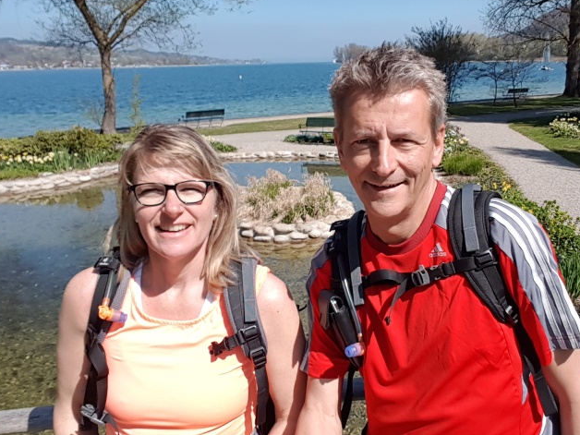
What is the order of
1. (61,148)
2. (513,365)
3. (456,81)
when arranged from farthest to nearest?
(456,81) > (61,148) > (513,365)

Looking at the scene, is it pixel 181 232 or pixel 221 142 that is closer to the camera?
pixel 181 232

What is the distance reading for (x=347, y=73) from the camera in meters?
1.59

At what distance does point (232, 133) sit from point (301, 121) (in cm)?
512

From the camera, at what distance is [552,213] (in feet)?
26.5

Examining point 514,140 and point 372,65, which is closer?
point 372,65

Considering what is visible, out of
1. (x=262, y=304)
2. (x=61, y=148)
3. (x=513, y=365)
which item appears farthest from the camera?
(x=61, y=148)

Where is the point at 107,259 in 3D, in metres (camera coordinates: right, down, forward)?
(-0.63, 0.14, 2.00)

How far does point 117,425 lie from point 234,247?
0.69 meters

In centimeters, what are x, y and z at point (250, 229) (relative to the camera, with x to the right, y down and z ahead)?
(-73, 21, 1071)

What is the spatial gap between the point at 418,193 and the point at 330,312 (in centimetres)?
42

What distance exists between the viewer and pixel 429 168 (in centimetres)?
159

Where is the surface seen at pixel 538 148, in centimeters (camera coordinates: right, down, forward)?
(783, -218, 1704)

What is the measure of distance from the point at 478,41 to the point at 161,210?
31.8m

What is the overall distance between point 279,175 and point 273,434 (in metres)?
10.3

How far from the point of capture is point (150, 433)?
6.24 ft

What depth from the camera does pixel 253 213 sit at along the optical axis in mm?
11117

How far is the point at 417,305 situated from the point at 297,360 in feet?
1.74

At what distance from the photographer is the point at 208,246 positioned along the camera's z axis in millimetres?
2055

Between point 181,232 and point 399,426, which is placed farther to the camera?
point 181,232

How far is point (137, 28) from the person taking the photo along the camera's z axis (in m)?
25.8

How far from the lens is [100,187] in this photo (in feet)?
52.7

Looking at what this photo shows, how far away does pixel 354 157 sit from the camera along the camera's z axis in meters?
1.58
